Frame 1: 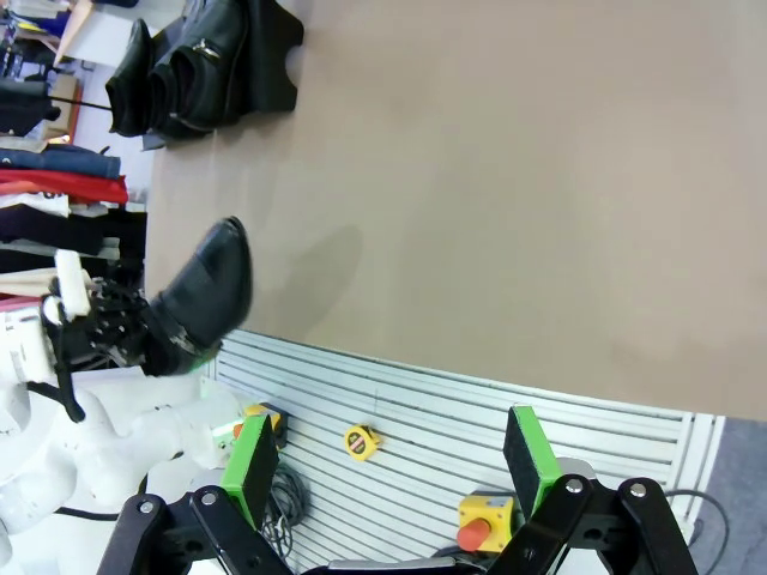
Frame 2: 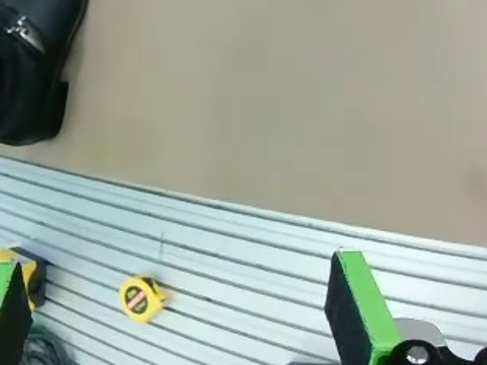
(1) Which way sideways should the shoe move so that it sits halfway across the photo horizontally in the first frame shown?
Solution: Right.
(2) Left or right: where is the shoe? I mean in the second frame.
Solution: Left.
